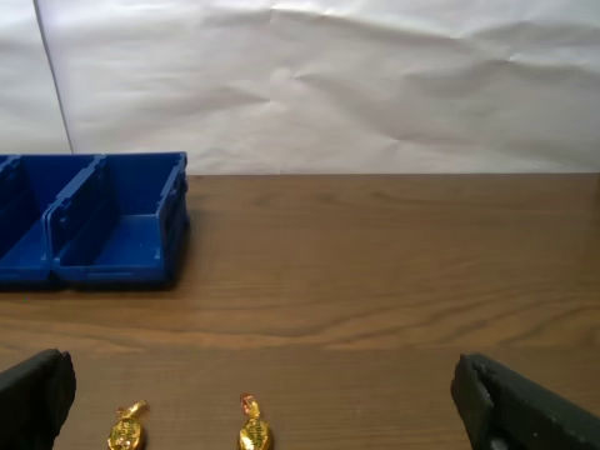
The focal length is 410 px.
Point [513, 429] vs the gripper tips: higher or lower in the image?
Lower.
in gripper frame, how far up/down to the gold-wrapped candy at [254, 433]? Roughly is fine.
Down 6 inches.
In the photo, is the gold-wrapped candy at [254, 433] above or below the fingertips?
Below.
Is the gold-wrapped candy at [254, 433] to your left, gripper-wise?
Yes.
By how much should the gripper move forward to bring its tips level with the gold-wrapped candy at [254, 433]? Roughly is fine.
3 inches.
